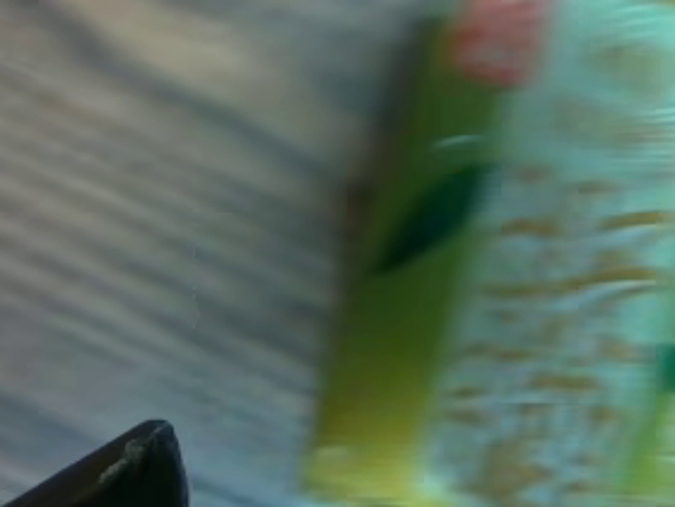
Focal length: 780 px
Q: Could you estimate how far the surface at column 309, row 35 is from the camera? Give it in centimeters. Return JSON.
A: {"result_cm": 13}
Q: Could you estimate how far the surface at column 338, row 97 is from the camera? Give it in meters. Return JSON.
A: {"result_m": 0.13}
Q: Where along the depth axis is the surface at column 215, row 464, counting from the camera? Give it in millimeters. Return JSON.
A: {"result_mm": 146}
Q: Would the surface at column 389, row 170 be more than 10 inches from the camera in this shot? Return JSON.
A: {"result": false}
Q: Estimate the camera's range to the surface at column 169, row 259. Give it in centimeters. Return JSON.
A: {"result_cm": 14}
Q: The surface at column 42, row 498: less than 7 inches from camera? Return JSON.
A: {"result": true}
